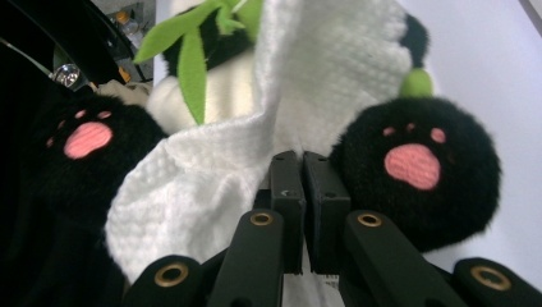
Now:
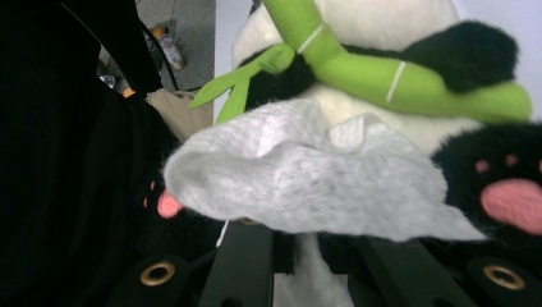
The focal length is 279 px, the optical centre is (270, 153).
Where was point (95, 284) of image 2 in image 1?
[39, 285]
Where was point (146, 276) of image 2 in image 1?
on the gripper
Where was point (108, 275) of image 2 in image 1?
[53, 275]
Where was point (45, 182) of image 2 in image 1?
out of view
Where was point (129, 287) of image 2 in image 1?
on the gripper
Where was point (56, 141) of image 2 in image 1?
out of view
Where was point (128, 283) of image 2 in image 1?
on the gripper
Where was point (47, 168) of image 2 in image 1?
out of view
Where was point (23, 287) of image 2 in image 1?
out of view
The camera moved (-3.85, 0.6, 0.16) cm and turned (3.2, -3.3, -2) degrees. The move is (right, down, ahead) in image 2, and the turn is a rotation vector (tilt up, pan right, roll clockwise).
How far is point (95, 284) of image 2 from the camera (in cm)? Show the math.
Same point in image 1: (39, 285)
Lens distortion: small
With the camera's turn undone = (39, 285) rotated by (-3.2, 3.3, 2) degrees = (55, 290)
Disparity in x = 55 − 95 = -40 px
Pixels from centre = 55 − 270 = -215 px
Depth = (focal length × move right − pixels from centre × move ahead) ÷ disparity = (279 × (-3.85) − (-215) × 0.16) ÷ (-40) = (-1074.15 − (-34.4)) ÷ (-40) = -1039.75 ÷ (-40) = 26.0 cm
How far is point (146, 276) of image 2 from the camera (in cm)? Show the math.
Same point in image 1: it moves with the camera, so can't triangulate
Depth by eye ≈ 5.6 cm
